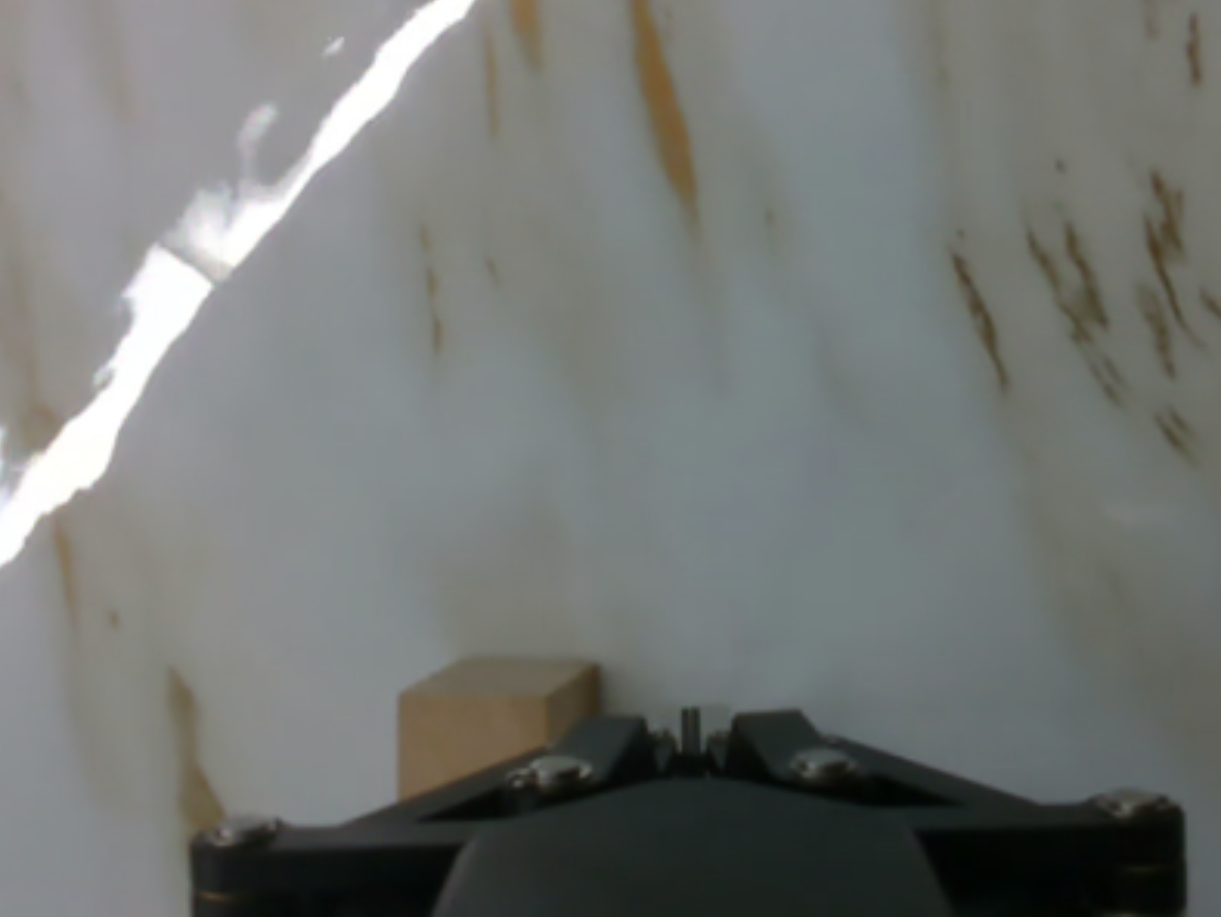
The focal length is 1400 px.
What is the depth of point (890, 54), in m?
0.279
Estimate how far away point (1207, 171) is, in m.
0.264
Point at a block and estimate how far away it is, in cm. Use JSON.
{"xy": [494, 704], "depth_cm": 25.6}
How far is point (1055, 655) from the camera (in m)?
0.266
